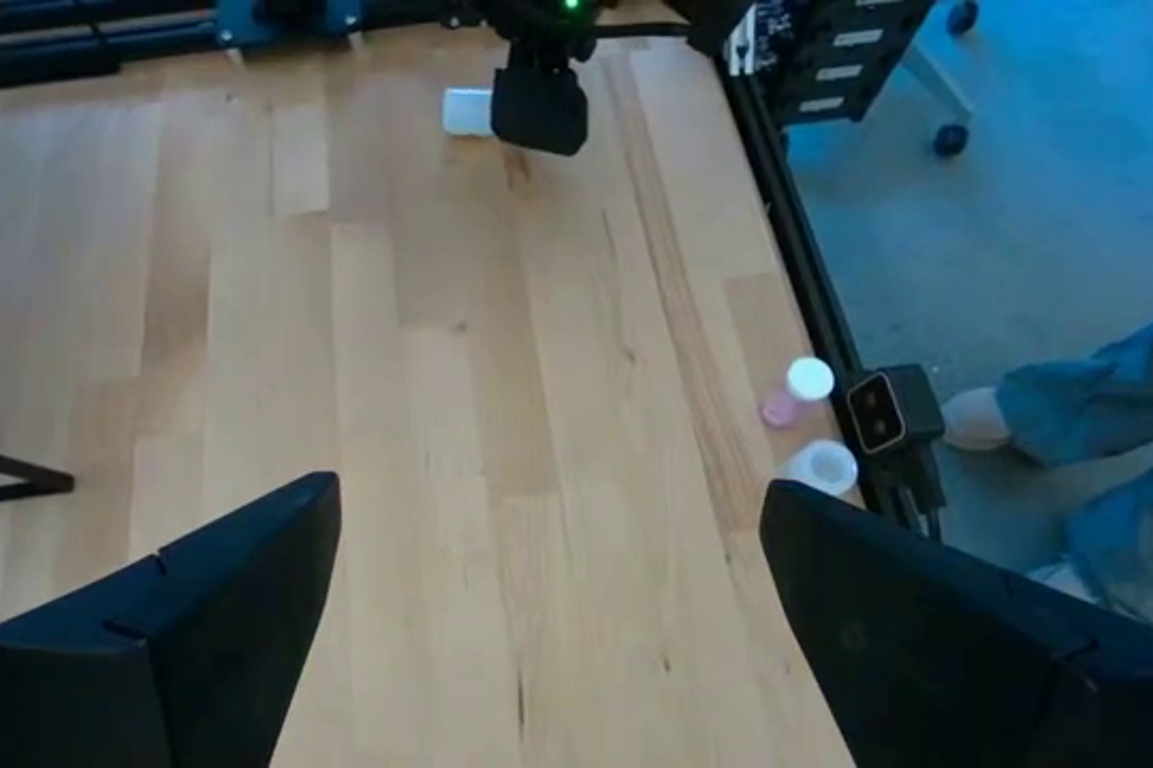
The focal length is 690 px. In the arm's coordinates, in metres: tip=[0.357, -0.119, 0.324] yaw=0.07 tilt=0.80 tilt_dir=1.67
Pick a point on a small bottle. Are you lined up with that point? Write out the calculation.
Small bottle: pixel (810, 380)
Where the gripper would land if lowered straight down: (526, 666)
Error right in the image ≈ 0.169 m
Error up in the image ≈ 0.150 m
Image right, in the arm's axes = (cos(yaw), sin(yaw)) = (cos(0.07), sin(0.07)) = (0.998, 0.070)
Image up, in the arm's axes = (-sin(yaw), cos(yaw)) = (-0.070, 0.998)
Move = error right · image right + error up · image up = 0.169 · (0.998, 0.070) + 0.150 · (-0.070, 0.998) = (0.158, 0.162) m
New position = tip + move = (0.357, -0.119) + (0.158, 0.162) = (0.515, 0.043) m
Length of the move = √(0.158² + 0.162²) = 0.226 m
Lined up (within 0.02 m)? 0.226 ≥ 0.02, so no
